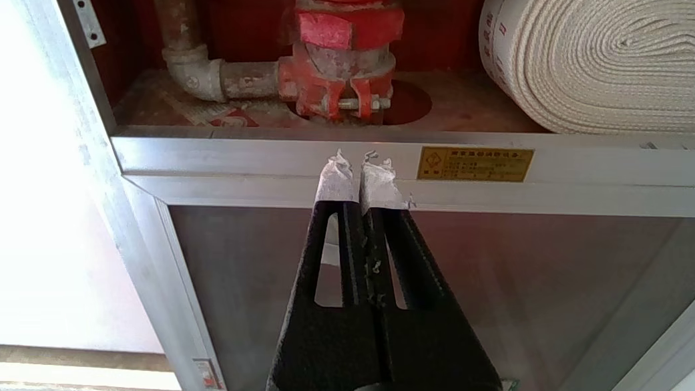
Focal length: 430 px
the brass label located at (x=474, y=163) z-depth - 36.6 cm.
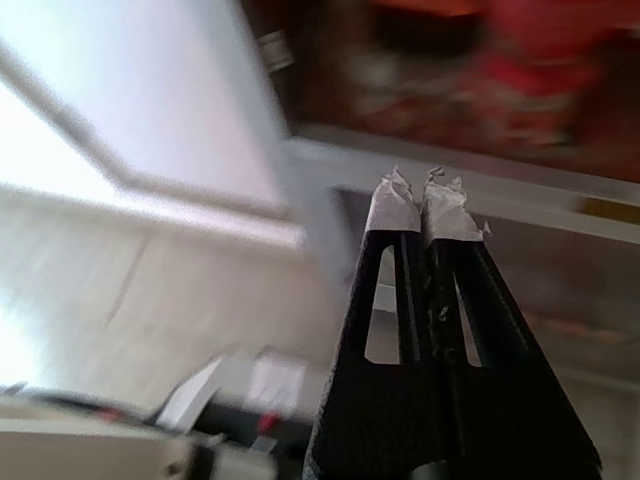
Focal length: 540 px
the fire hydrant cabinet located at (x=546, y=32) z-depth - 32.7 cm.
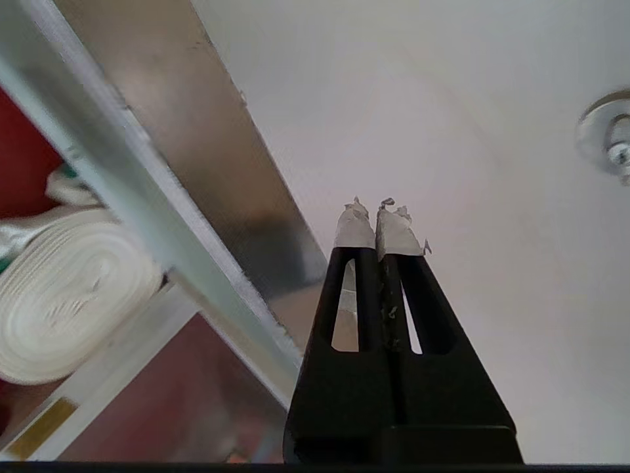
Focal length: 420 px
the round metal lock fitting located at (x=629, y=135) z-depth - 23.5 cm.
